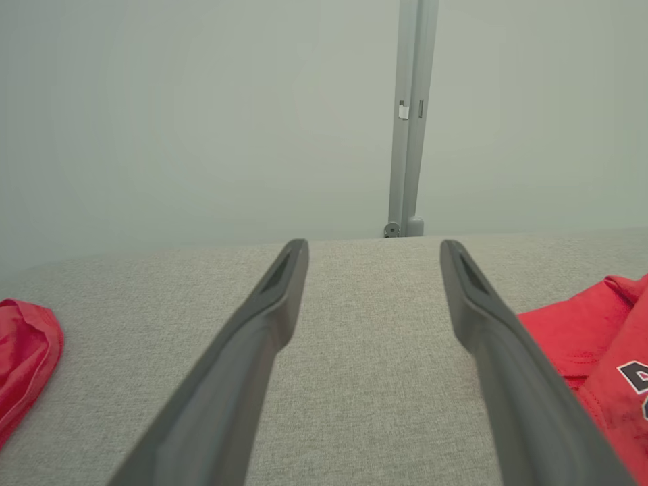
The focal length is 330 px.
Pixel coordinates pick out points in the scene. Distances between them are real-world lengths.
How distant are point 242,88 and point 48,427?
0.540m

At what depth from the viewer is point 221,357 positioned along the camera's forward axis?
0.222 feet

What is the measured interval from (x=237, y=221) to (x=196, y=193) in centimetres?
9.8

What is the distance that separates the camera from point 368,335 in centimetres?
27.0

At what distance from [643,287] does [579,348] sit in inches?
3.06

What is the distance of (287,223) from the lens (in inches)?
28.73

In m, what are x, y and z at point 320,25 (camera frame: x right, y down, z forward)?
(-0.006, -0.367, 0.547)

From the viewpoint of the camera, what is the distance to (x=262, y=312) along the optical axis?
7.8cm

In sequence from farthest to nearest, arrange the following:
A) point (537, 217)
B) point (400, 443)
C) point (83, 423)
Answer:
point (537, 217) → point (83, 423) → point (400, 443)

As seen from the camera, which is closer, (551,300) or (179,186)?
(551,300)

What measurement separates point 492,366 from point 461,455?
0.533 ft

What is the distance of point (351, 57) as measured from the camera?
0.571 metres

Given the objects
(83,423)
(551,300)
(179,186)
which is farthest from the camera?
(179,186)

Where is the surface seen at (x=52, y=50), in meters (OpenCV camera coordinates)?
(-0.444, -0.315, 0.562)

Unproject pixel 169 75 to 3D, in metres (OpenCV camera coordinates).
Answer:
(-0.264, -0.288, 0.584)

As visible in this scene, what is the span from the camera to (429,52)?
0.579 metres

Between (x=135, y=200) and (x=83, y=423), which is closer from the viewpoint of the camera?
(x=83, y=423)

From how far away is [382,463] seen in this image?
189mm

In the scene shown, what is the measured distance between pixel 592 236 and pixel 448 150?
0.336 metres

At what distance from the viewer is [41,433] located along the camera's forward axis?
22.2 cm

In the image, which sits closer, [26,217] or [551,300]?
[551,300]

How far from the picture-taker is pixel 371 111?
2.024 ft

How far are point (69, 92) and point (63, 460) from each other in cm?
61.7
